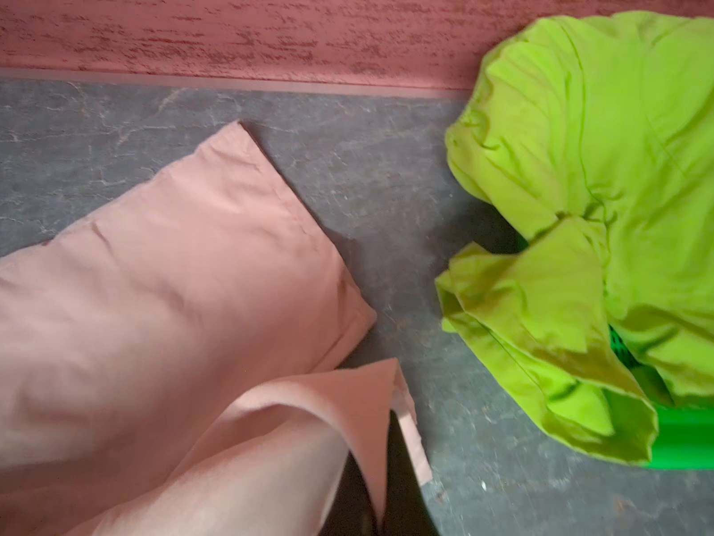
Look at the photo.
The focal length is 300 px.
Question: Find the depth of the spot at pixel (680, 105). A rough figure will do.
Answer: About 306 mm

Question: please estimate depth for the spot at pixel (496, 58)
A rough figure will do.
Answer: About 295 mm

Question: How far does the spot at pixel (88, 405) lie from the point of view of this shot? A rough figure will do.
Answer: About 319 mm

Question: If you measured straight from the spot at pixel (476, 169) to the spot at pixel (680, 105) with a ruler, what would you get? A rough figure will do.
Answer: About 260 mm

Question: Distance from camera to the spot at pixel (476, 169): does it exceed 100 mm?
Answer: Yes

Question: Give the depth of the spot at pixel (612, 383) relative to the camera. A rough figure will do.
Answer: About 191 mm

